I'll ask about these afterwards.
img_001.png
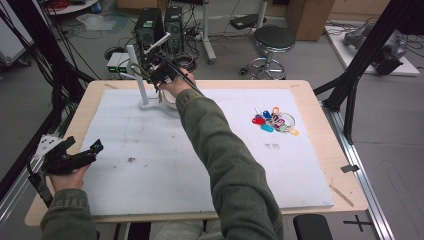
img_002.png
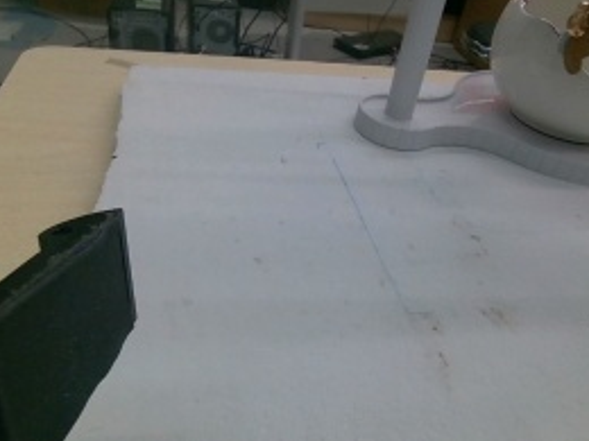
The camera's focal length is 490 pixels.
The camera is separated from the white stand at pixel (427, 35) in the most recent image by 0.303m.
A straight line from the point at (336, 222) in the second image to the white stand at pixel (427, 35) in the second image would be 0.139m long.
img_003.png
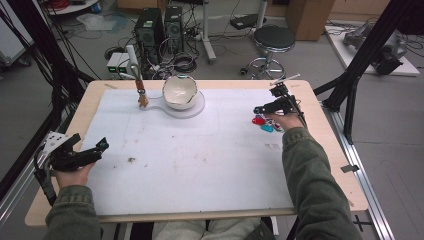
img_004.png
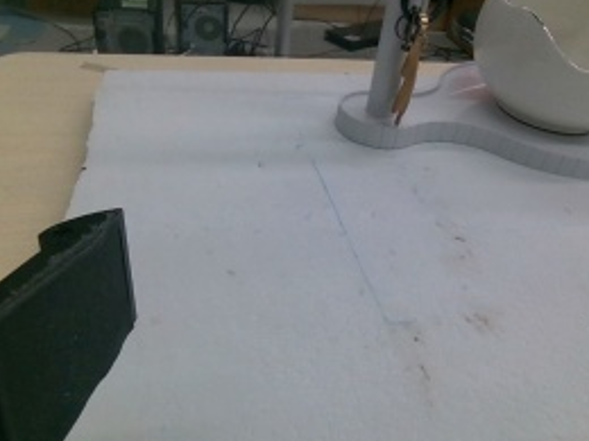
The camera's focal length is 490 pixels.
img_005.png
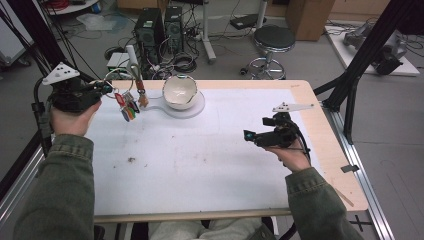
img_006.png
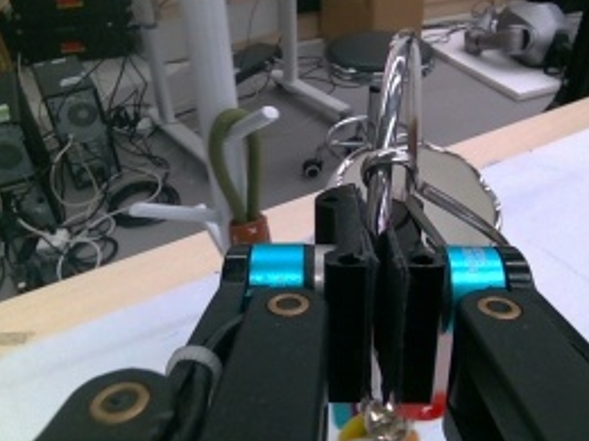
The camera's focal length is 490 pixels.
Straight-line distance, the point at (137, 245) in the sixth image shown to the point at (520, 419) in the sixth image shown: 1.468m.
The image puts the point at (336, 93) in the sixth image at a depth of 2.149m.
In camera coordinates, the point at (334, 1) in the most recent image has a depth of 2.422m.
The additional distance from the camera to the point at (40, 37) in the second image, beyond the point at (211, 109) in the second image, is 1.652m.
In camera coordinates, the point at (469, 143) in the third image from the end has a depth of 0.337m.
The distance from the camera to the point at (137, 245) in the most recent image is 1.442m.
